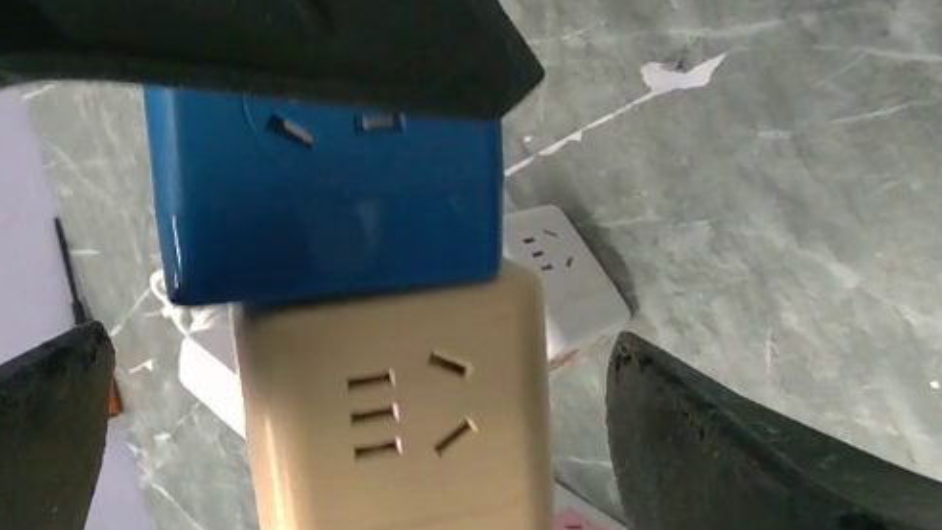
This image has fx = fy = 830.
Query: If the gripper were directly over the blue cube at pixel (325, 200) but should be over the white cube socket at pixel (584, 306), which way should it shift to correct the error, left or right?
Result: right
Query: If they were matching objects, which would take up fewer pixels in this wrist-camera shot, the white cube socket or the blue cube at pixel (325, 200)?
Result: the white cube socket
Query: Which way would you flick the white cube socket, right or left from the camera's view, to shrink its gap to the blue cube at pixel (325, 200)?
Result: left
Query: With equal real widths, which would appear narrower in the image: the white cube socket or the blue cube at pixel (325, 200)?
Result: the white cube socket
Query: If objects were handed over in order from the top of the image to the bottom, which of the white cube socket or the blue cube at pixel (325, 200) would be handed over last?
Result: the white cube socket
